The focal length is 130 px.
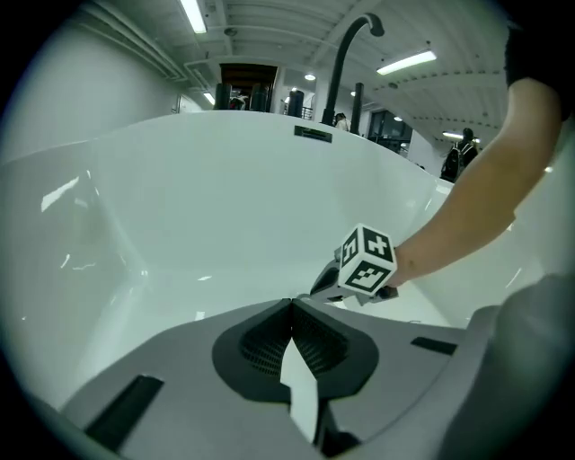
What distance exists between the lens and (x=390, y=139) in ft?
17.913

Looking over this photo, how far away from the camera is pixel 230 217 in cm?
36.5

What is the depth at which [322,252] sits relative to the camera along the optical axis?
1.691ft

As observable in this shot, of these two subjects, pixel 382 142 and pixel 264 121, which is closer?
pixel 264 121

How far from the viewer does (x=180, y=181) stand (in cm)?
28.4

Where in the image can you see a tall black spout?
(340,52)

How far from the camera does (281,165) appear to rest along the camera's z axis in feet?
1.121

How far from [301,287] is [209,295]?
310 mm

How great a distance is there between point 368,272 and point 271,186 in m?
0.307

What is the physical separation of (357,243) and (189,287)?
468 mm

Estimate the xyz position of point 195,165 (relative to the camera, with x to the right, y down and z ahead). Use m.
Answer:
(-0.237, -0.166, 0.281)

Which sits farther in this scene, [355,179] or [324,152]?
[355,179]

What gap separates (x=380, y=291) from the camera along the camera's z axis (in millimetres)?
224

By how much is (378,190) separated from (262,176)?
43.6 cm

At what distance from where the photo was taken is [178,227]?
325 mm

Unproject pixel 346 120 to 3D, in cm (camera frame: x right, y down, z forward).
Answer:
(101.1, -200.2, 194.5)

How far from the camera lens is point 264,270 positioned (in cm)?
47.2

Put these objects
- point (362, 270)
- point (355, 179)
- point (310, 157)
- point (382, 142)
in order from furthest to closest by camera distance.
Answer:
point (382, 142), point (355, 179), point (310, 157), point (362, 270)
